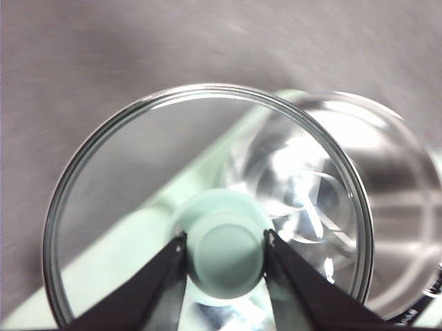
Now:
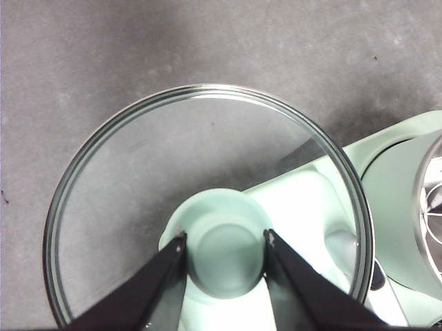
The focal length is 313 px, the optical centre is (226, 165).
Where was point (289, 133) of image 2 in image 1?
[149, 160]
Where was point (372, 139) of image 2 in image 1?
[220, 147]
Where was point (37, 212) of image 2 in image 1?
out of view
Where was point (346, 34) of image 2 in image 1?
[182, 37]
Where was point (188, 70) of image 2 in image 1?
[17, 128]
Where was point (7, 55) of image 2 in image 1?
out of view
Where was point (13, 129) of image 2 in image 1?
out of view
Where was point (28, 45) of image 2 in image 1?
out of view
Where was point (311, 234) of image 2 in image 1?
hidden
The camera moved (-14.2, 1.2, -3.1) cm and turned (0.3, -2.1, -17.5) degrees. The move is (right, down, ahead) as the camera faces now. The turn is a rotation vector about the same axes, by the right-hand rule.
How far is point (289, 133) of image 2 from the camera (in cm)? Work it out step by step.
In image 1: (149, 160)
Lens distortion: small
Corrected for the turn = (149, 160) rotated by (-0.3, 2.1, 17.5) degrees = (166, 141)
Parallax in x = 166 - 289 = -123 px
Pixels from centre = 166 - 226 = -60 px
Depth = (focal length * move right - pixels from centre * move ahead) / parallax = (313 * (-14.2) - (-60) * (-3.1)) / (-123) = (-4444.6 - 186) / (-123) = -4630.6 / (-123) = 37.6 cm
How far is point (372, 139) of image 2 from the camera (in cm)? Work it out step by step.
In image 1: (220, 147)
Lens distortion: small
Corrected for the turn = (220, 147) rotated by (-0.3, 2.1, 17.5) degrees = (237, 149)
Parallax in x = 237 - 372 = -135 px
Pixels from centre = 237 - 226 = 11 px
Depth = (focal length * move right - pixels from centre * move ahead) / parallax = (313 * (-14.2) - 11 * (-3.1)) / (-135) = (-4444.6 - (-34.1)) / (-135) = -4410.5 / (-135) = 32.7 cm
